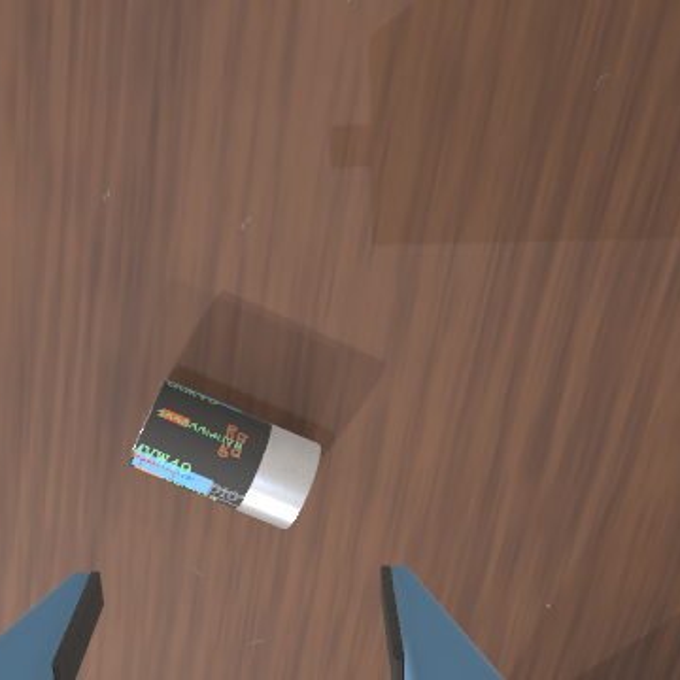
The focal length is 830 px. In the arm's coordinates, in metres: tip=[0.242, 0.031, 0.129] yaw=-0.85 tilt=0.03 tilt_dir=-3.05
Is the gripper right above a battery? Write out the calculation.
Battery: pixel (225, 456)
Going straight down, the gripper lands at: (294, 232)
Gap right in the picture ≈ -0.025 m
Gap up in the picture ≈ -0.070 m
Picture right, in the arm's axes = (cos(yaw), sin(yaw)) = (cos(-0.85), sin(-0.85)) = (0.660, -0.751)
Picture up, in the arm's axes = (-sin(yaw), cos(yaw)) = (0.751, 0.660)
Move = gap right × picture right + gap up × picture up = -0.025 × (0.660, -0.751) + (-0.070) × (0.751, 0.660) = (-0.069, -0.027) m
New position = tip + move = (0.242, 0.031) + (-0.069, -0.027) = (0.173, 0.004) m
Length of the move = √((-0.069)² + (-0.027)²) = 0.074 m
Lined up (within 0.02 m)? 0.074 ≥ 0.02, so no
